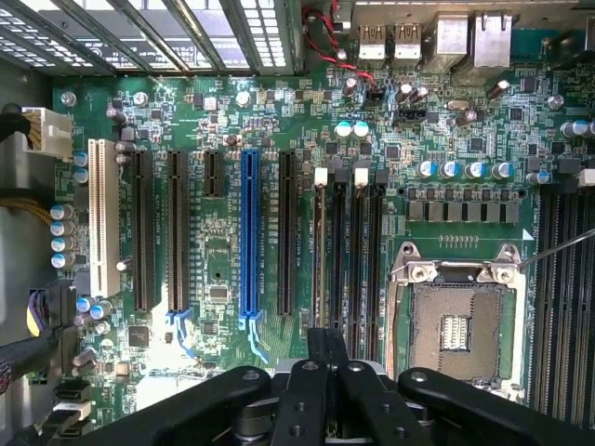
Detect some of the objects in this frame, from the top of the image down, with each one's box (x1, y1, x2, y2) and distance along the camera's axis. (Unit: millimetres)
1. green motherboard: [54, 32, 594, 426]; 199 mm
2. silver capacitor: [342, 77, 358, 97]; 190 mm
3. silver capacitor: [486, 80, 510, 99]; 186 mm
4. silver capacitor: [395, 83, 413, 103]; 189 mm
5. silver capacitor: [409, 86, 429, 104]; 188 mm
6. white power connector: [22, 107, 73, 162]; 191 mm
7. silver capacitor: [106, 108, 127, 125]; 199 mm
8. silver capacitor: [455, 110, 477, 127]; 189 mm
9. silver capacitor: [561, 120, 588, 138]; 191 mm
10. white expansion slot: [88, 139, 121, 297]; 194 mm
11. blue expansion slot: [240, 150, 260, 319]; 199 mm
12. black expansion slot: [167, 151, 189, 312]; 202 mm
13. black expansion slot: [131, 151, 155, 312]; 202 mm
14. black expansion slot: [277, 151, 298, 315]; 200 mm
15. black expansion slot: [204, 151, 225, 198]; 199 mm
16. black expansion slot: [329, 169, 349, 330]; 188 mm
17. black expansion slot: [366, 170, 388, 361]; 192 mm
18. black memory slot: [348, 187, 366, 359]; 201 mm
19. silver capacitor: [73, 347, 97, 367]; 211 mm

